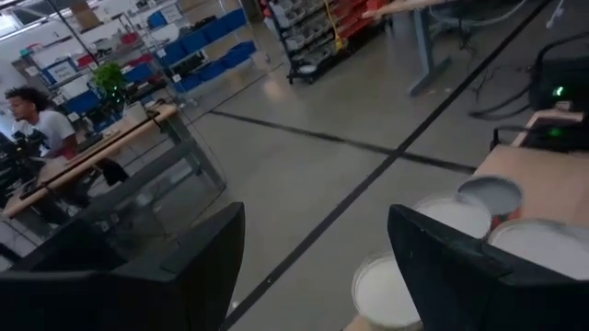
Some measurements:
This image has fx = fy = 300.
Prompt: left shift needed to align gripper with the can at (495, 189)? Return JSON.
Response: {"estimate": false}

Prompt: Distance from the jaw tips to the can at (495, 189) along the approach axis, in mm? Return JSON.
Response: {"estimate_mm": 206}

